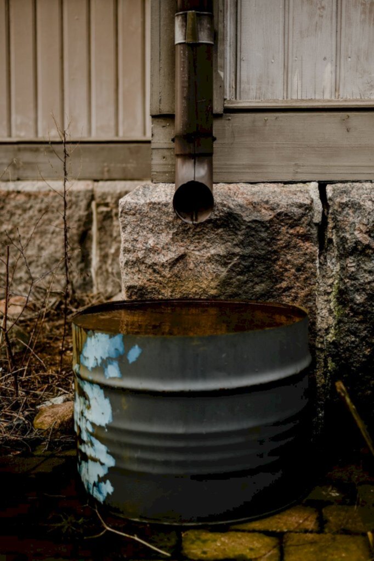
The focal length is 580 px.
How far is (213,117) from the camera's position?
122 inches

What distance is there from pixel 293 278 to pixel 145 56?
117 inches

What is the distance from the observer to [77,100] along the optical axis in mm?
5160

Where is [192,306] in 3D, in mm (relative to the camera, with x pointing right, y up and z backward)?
(27, -123, -2742)

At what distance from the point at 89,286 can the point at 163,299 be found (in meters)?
2.45

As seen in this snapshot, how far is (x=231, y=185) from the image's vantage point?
3.06 meters

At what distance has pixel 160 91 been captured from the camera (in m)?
3.09

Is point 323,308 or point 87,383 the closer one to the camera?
point 87,383

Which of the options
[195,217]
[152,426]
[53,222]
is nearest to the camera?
[152,426]

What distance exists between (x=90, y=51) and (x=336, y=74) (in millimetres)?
2722

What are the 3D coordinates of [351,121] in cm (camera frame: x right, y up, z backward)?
(88, 85, -309)

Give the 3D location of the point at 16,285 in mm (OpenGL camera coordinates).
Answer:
(-1483, -45, -5047)

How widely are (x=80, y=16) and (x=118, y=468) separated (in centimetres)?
420

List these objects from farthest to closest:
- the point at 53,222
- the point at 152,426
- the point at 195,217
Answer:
the point at 53,222
the point at 195,217
the point at 152,426

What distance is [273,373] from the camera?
2.17 meters

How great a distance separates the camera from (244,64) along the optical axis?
10.2 feet

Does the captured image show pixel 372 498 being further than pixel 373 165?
No

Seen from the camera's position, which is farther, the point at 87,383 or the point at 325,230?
the point at 325,230

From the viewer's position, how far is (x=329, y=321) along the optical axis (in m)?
3.01

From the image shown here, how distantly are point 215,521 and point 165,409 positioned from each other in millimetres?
482

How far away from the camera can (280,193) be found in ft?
9.80

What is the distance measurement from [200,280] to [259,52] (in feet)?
4.14

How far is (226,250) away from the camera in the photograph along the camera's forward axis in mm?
2965
